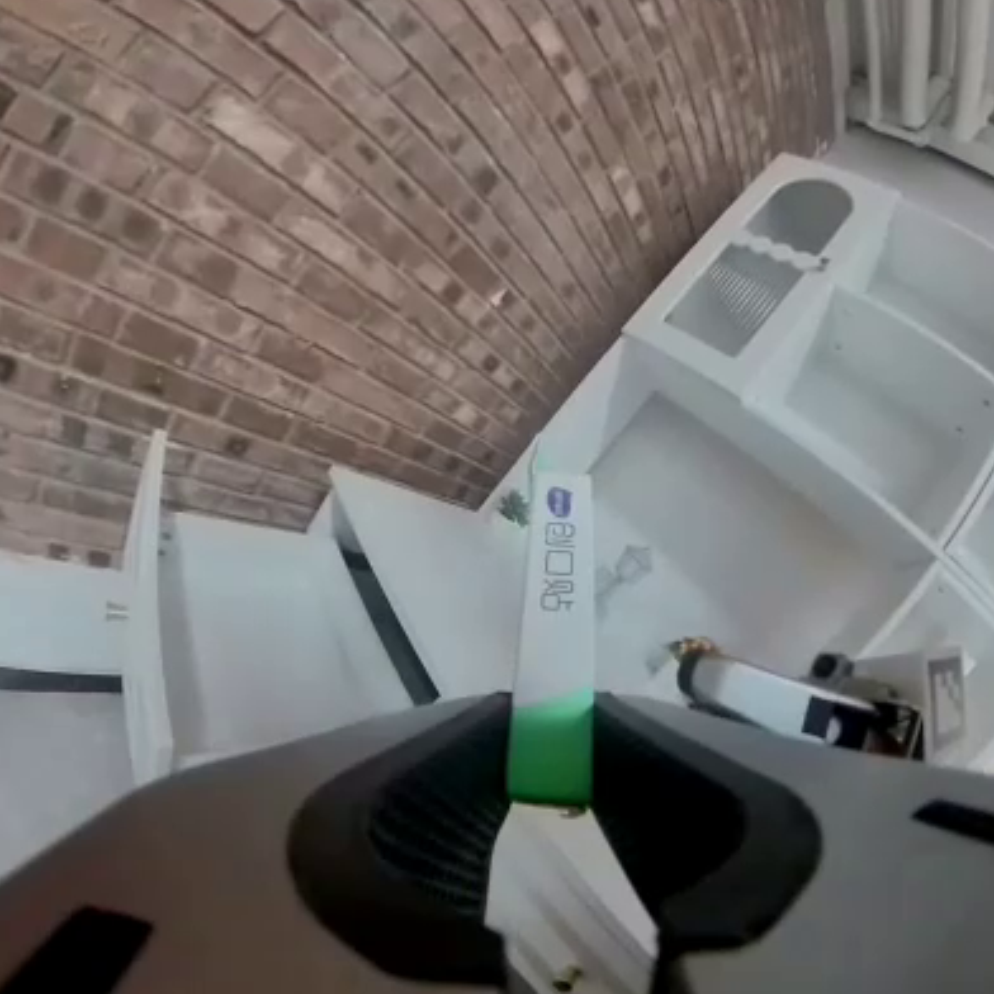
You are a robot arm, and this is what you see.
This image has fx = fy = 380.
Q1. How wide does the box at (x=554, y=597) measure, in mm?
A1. 20 mm

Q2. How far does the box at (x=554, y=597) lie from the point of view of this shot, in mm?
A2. 109 mm

